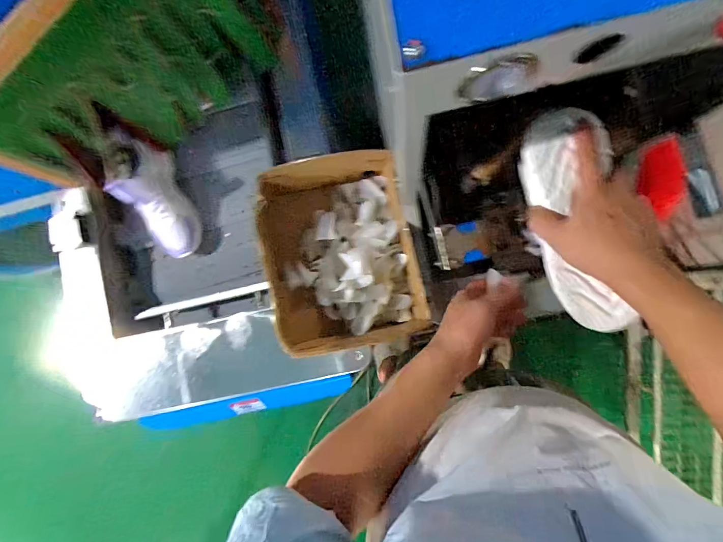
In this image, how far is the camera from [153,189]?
756 mm

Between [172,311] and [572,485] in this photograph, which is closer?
[572,485]

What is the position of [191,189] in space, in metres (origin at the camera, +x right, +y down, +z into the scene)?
(-0.361, -0.171, 0.795)

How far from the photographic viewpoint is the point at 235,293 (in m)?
0.867

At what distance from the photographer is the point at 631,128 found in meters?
0.488

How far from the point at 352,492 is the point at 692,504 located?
27.6cm

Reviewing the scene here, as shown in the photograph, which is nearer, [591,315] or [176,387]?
[591,315]

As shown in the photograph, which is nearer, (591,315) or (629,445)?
(629,445)

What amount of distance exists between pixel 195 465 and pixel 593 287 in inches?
71.91

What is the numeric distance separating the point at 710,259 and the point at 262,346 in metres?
1.205

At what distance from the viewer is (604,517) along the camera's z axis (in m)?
0.251

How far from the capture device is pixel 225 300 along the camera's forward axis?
2.812 ft

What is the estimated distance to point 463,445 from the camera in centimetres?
37.3

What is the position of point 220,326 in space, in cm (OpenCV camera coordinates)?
(-28.4, 11.1, 75.8)

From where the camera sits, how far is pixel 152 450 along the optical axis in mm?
1571

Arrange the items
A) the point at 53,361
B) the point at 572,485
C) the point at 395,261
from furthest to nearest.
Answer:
the point at 53,361
the point at 395,261
the point at 572,485

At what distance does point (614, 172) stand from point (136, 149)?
2.584 ft

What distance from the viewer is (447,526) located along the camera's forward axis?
26.3cm

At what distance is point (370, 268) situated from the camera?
65.3 centimetres

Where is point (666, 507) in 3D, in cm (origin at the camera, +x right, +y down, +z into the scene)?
(19.8, 15.4, 24.5)

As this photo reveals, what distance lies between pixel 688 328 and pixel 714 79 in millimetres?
291

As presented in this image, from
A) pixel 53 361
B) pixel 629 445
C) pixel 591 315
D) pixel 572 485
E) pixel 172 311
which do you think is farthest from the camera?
pixel 53 361

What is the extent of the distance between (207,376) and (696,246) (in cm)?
132.8
